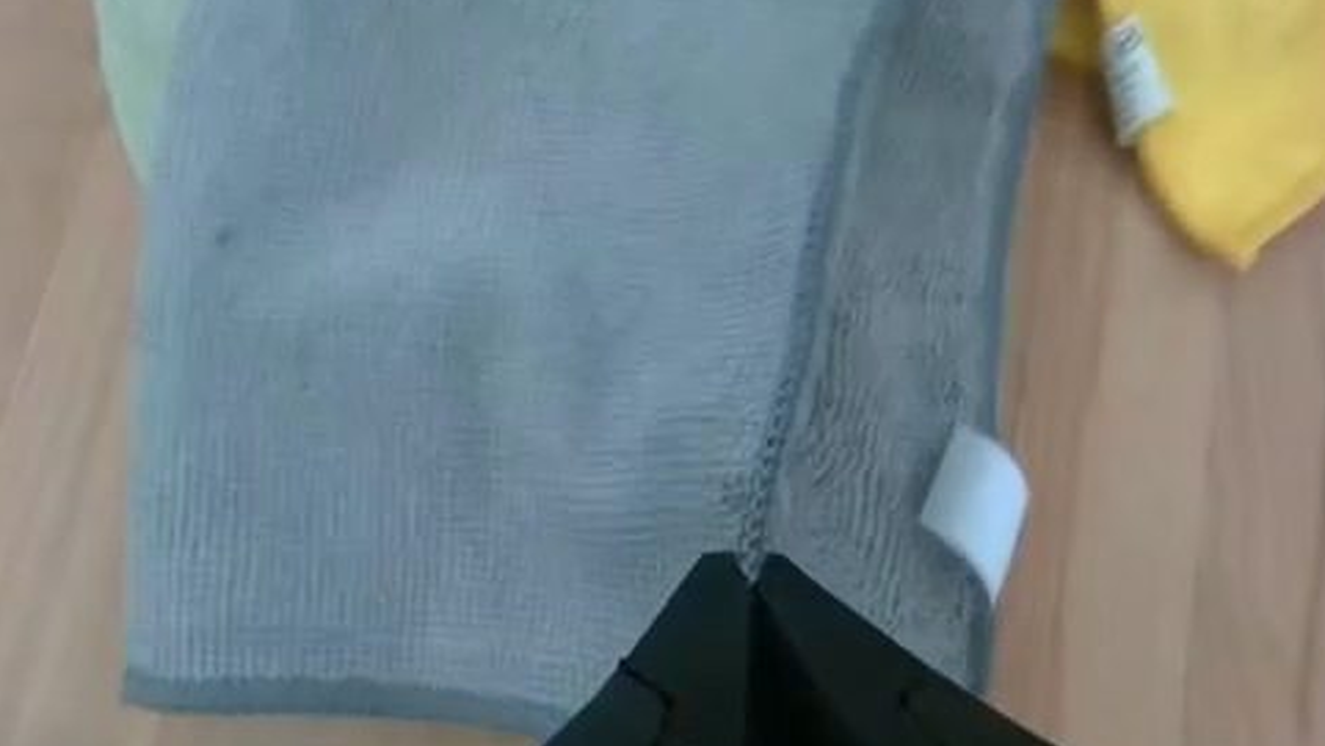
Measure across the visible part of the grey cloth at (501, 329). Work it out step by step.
True span: about 15.1 cm
Edge pixels: (138, 320), (994, 342)
Span in pixels = sqrt((994 - 138)^2 + (342 - 320)^2) = 856 px
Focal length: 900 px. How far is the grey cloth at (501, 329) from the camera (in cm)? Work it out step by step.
Distance from the camera = focal length * true span / span in pixels = 900 * 15.1 / 856 = 15.9 cm
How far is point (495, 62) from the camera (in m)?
0.162
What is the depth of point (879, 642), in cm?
8.0
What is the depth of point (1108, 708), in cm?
17.1
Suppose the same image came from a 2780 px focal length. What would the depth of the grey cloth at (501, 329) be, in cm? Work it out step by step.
Distance from the camera = focal length * true span / span in pixels = 2780 * 15.1 / 856 = 49.0 cm
